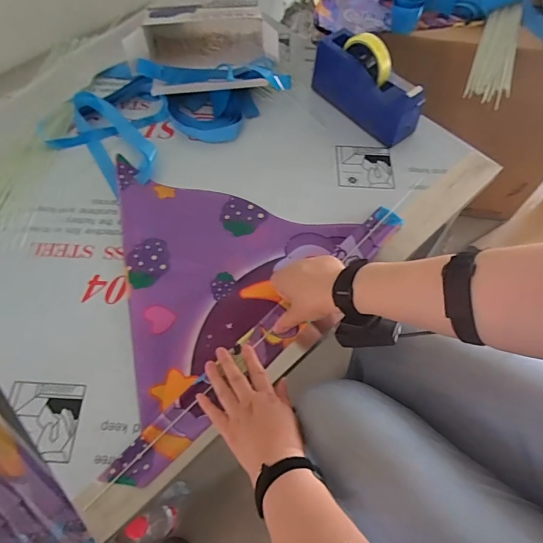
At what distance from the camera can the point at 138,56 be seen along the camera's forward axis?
0.72 metres

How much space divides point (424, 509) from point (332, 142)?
566 millimetres

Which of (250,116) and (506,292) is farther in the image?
(250,116)

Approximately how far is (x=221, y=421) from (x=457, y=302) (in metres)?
0.30

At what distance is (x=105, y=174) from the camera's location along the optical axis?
67.2 centimetres

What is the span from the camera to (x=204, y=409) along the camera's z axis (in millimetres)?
507

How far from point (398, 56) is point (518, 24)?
228mm

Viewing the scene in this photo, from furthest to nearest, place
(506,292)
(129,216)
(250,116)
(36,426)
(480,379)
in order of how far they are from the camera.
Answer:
(250,116) → (129,216) → (36,426) → (480,379) → (506,292)

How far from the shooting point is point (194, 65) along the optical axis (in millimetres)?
778

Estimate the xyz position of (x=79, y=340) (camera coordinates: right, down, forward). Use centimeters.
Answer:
(-25.5, 9.2, 55.2)

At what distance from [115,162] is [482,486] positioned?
659mm

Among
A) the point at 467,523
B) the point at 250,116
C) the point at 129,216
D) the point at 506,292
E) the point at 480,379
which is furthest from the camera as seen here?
the point at 250,116

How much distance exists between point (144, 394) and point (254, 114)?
0.51m

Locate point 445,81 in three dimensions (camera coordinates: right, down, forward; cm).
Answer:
(34.2, -37.4, 81.7)

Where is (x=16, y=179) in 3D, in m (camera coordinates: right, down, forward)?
(-0.409, -0.148, 0.665)

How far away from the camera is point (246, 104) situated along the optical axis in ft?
2.44

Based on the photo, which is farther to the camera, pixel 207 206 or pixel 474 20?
pixel 474 20

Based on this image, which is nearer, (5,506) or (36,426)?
(36,426)

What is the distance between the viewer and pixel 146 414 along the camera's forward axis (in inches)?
20.03

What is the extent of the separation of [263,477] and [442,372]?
0.23m

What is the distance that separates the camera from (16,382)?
0.53 meters

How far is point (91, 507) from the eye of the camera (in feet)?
1.49

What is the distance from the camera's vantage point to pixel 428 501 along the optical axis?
0.39m
